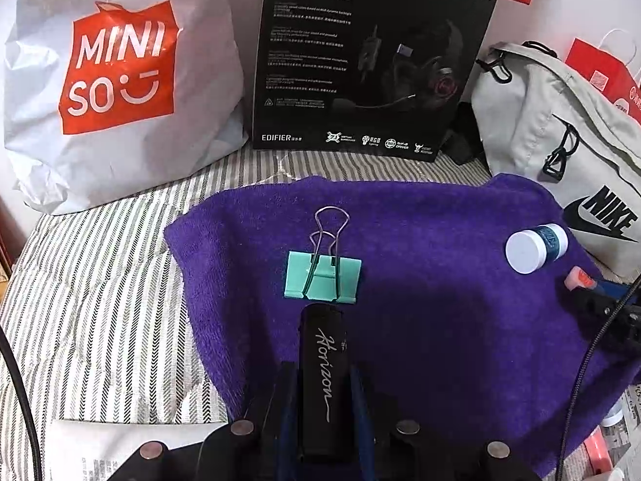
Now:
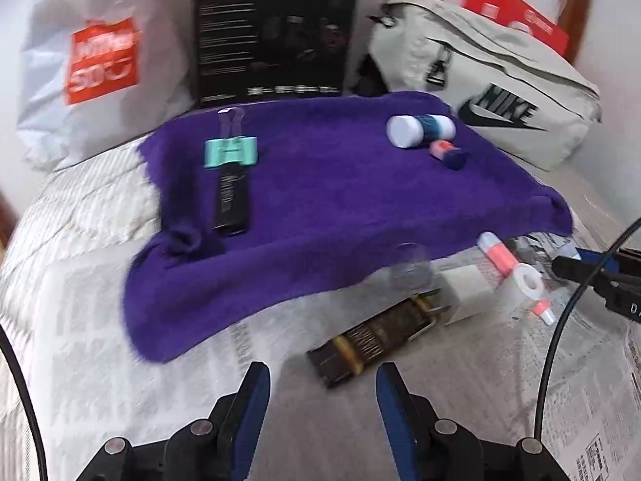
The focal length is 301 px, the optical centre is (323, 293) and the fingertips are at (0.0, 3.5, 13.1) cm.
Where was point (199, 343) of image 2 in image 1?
out of view
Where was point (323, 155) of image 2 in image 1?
[435, 285]
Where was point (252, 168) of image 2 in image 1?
[350, 310]
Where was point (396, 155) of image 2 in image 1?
[514, 285]
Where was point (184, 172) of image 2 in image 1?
[246, 296]
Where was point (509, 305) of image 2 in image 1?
out of view
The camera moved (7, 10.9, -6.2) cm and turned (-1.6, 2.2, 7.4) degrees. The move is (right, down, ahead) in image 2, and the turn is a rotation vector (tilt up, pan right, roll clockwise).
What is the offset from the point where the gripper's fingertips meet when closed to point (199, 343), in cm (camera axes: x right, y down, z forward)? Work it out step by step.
Match in image 1: out of view, so can't triangulate
Estimated depth ~ 15.2 cm
Right of the camera ~ -6.7 cm
Down from the camera ~ 2.7 cm
Offset = (right, down, depth) - fingertips = (-6.7, 2.7, 15.2) - (0.0, 3.5, 13.1) = (-6.7, -0.8, 2.1) cm
Between the fingers? no
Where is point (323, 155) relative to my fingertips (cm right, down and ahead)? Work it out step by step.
Match in image 1: (435, 285)
Lens distortion: too large to triangulate
Estimated depth ~ 25.9 cm
Right of the camera ~ 0.0 cm
Down from the camera ~ -12.9 cm
Offset = (right, down, depth) - fingertips = (0.0, -12.9, 25.9) - (0.0, 3.5, 13.1) = (0.0, -16.4, 12.8) cm
Between the fingers? no
